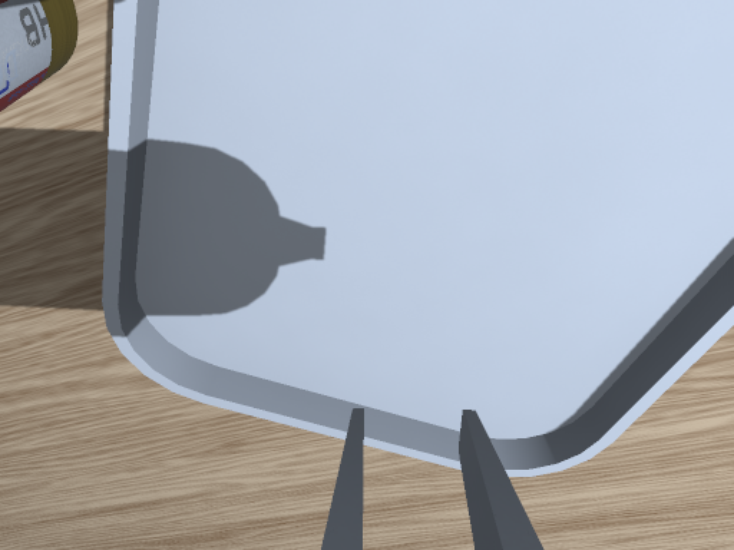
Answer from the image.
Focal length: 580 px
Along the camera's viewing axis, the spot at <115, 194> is 0.174 m out.
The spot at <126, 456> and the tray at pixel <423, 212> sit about 0.211 m from each other.
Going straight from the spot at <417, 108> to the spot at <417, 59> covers 0.014 m.
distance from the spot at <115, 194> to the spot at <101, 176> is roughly 0.024 m
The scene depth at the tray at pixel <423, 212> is 0.188 m.
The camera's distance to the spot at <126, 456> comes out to 0.296 m.
